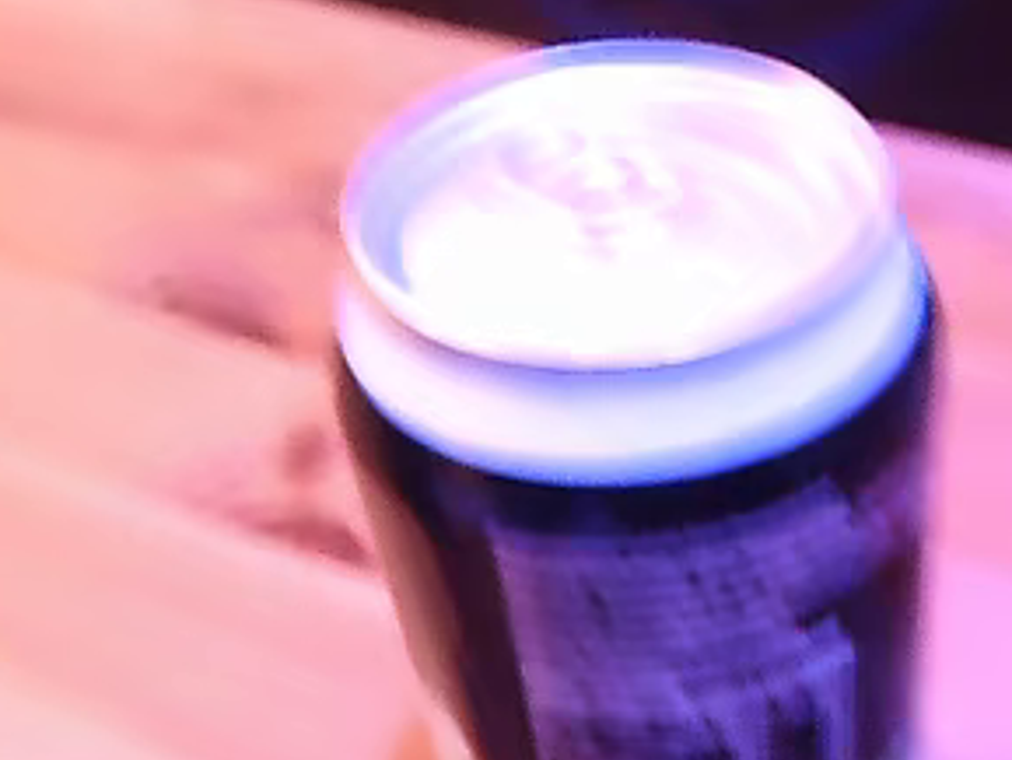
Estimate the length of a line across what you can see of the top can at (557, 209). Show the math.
Actual size ≈ 5.5 cm
Endpoints: (344, 223), (896, 189)
Size in pixels = √((896 − 344)² + (223 − 189)²) = 553 px
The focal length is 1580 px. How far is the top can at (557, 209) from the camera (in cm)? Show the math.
Depth = focal length × actual size / size in pixels = 1580 × 5.5 / 553 = 15.7 cm
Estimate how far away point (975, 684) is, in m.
0.259
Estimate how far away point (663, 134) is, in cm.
16.1
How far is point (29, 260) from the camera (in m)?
0.363
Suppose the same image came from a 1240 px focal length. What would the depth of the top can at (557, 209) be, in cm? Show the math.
Depth = focal length × actual size / size in pixels = 1240 × 5.5 / 553 = 12.3 cm
